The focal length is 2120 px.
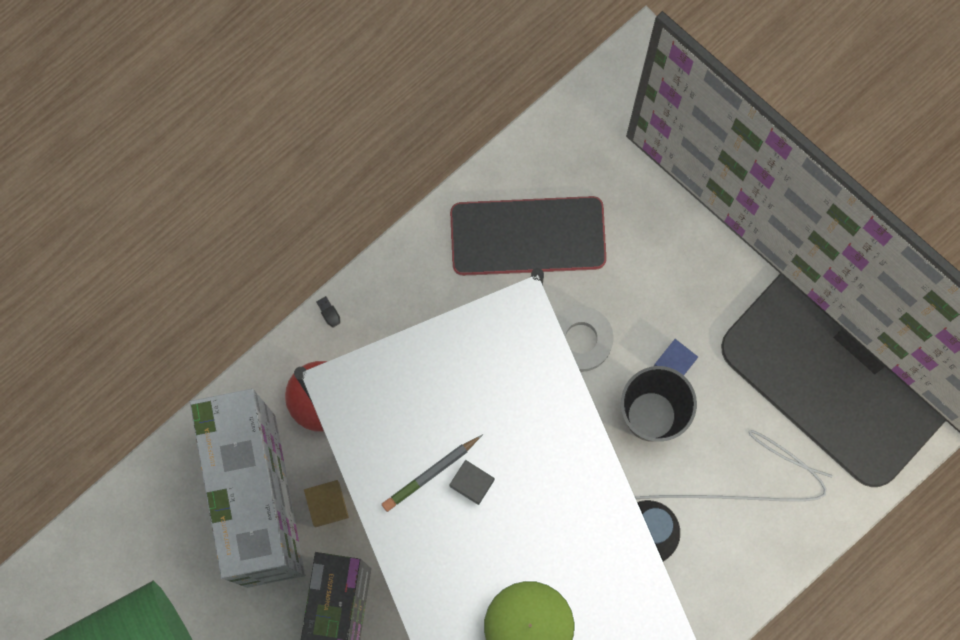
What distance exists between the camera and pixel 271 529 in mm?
1897

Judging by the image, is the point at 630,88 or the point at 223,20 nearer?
the point at 630,88

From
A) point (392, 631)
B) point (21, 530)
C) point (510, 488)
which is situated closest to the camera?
point (510, 488)

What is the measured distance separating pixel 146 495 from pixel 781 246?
674 mm

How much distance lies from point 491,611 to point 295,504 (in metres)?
0.629

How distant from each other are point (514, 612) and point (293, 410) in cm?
62.4

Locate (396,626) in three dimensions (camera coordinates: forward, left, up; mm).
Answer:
(2088, 82, -301)

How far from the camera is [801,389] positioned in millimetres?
2114

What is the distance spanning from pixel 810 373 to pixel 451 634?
2.257 feet

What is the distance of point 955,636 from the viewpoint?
9.424ft

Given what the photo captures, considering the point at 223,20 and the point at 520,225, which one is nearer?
the point at 520,225

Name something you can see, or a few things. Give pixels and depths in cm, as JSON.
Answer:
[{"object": "block", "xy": [472, 482], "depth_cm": 155.0}]

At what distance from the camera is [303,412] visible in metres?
2.066

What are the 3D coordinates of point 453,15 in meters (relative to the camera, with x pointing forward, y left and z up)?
(3.021, 0.038, 0.433)

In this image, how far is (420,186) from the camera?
2.980m

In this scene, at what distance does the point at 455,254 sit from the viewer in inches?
84.29

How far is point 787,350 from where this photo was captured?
83.51 inches

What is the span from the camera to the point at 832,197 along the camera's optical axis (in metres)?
1.715
